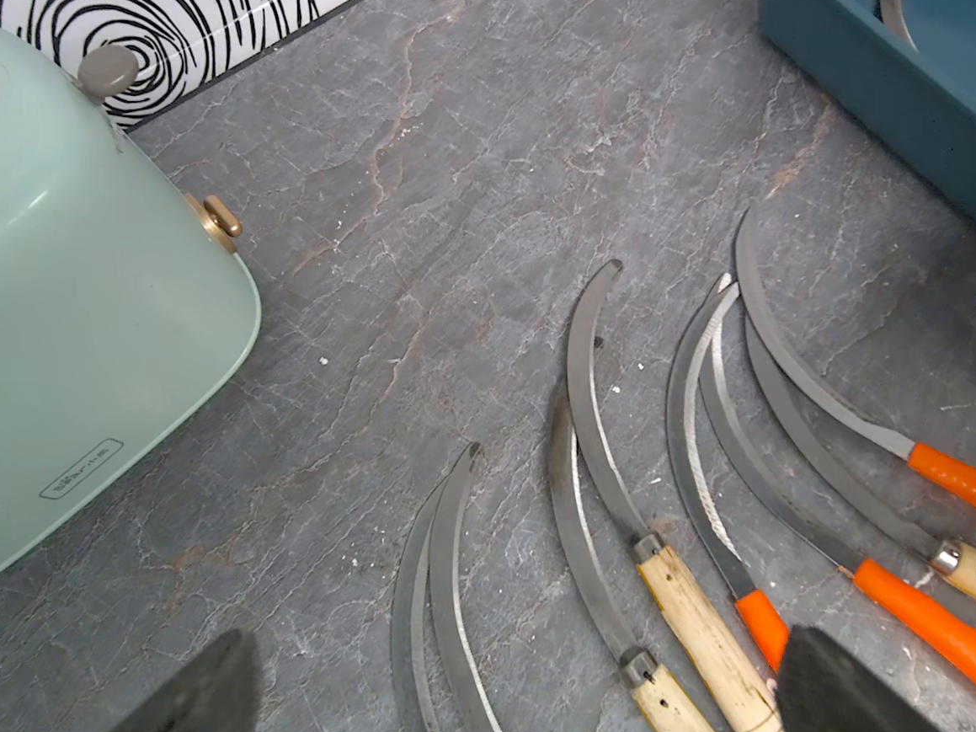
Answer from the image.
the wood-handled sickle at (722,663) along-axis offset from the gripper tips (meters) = 0.105
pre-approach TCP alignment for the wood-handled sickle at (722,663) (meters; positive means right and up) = 0.094, -0.158
